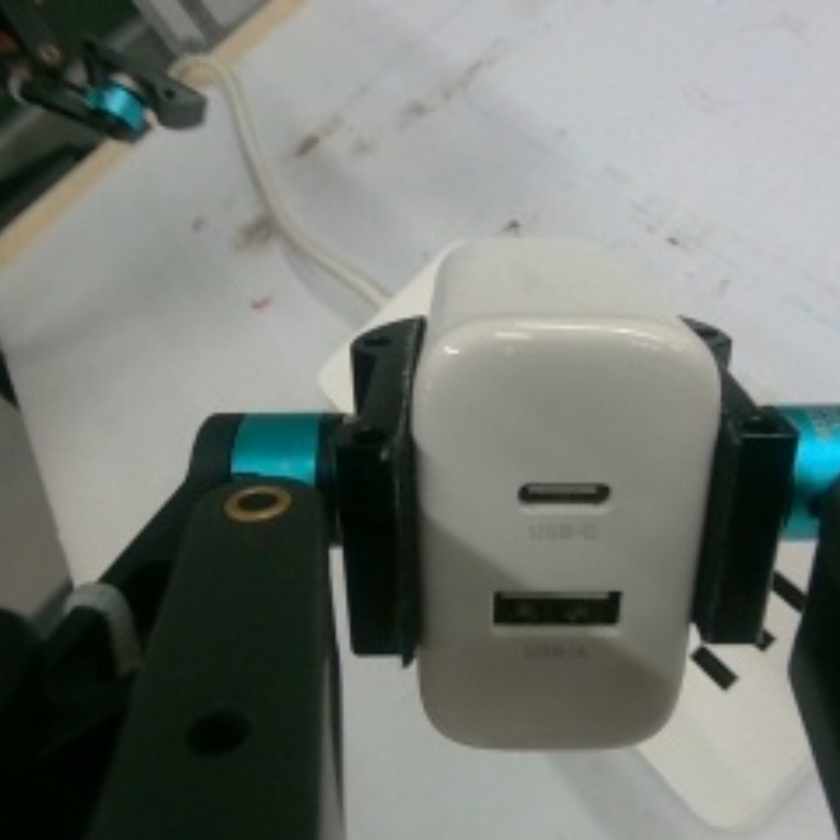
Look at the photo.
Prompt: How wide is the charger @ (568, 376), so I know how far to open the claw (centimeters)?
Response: approx. 3.3 centimeters

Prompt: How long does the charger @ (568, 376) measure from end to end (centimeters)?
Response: approx. 6.6 centimeters

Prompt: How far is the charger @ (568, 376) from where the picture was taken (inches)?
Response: approx. 3.2 inches

